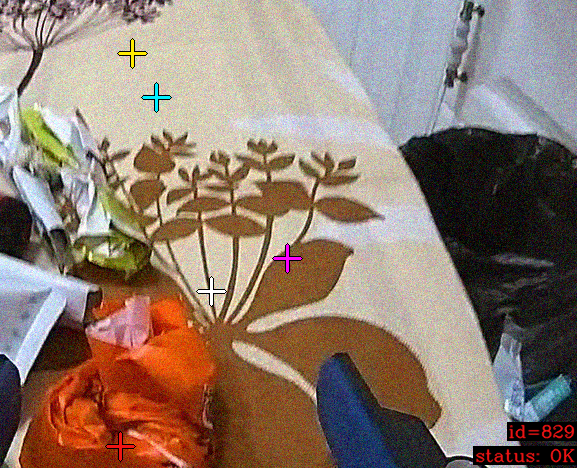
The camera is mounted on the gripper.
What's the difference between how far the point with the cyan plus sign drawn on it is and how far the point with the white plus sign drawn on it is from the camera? 0.082 m.
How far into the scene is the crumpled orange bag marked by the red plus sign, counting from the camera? 0.105 m.
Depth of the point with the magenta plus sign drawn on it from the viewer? 0.191 m.
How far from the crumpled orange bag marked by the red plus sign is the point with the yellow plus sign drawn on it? 0.241 m.
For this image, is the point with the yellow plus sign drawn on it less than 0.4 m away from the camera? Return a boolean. True
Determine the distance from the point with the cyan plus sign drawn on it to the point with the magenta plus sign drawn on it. 0.119 m.
